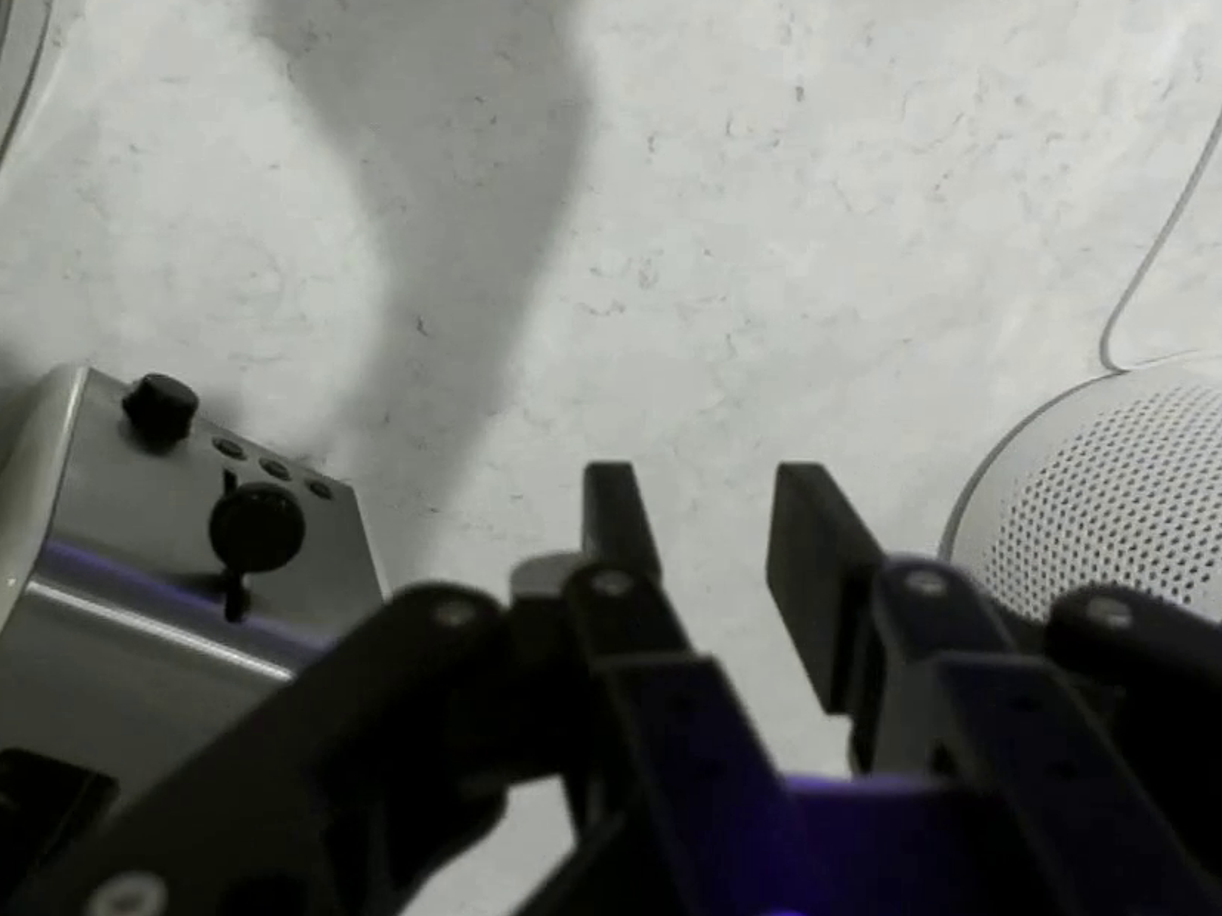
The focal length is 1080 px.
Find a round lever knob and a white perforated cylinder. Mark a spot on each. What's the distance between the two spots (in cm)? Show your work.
Round lever knob: pixel (259, 525), depth: about 36.1 cm
White perforated cylinder: pixel (1166, 488), depth: about 53.9 cm
Gap across the image: about 41.0 cm
Depth gap = 53.9 - 36.1 = 17.8 cm
Distance = sqrt(gap across the image^2 + depth gap^2) = sqrt(41.0^2 + 17.8^2) = 44.7 cm
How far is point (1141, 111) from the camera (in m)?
0.565
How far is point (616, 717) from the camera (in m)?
0.096
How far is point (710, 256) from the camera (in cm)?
53.4
